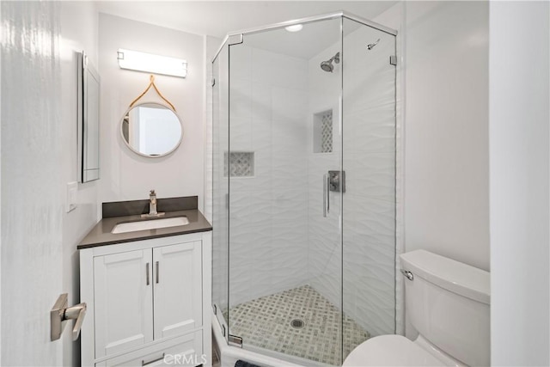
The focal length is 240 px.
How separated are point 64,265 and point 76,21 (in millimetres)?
1189

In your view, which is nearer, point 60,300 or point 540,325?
point 540,325

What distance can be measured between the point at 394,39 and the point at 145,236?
2.01m

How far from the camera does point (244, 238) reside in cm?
198

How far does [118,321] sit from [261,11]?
7.21 ft

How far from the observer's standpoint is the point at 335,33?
1.67 meters

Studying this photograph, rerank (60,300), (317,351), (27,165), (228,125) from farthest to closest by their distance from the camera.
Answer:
(228,125)
(317,351)
(60,300)
(27,165)

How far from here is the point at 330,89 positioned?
1.76 meters

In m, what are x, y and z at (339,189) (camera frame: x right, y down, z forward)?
(0.46, 0.04, 1.71)

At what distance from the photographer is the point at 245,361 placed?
1504 mm

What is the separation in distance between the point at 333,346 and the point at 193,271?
3.39 ft

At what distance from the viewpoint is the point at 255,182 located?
1979 millimetres

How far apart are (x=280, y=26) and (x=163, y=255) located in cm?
169

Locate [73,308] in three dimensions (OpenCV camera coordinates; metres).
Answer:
(-0.43, 0.27, 0.53)

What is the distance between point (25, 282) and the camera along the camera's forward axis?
37cm

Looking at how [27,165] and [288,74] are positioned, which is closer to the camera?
[27,165]

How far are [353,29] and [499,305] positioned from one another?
70.5 inches

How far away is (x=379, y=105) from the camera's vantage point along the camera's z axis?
1687 mm

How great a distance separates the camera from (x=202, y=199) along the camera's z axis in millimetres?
2133

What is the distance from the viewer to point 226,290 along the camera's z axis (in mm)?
1898

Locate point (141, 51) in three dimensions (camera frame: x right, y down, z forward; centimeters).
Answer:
(-104, -103, 190)

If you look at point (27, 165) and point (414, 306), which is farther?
point (414, 306)

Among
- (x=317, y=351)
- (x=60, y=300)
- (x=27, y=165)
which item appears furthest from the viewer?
(x=317, y=351)
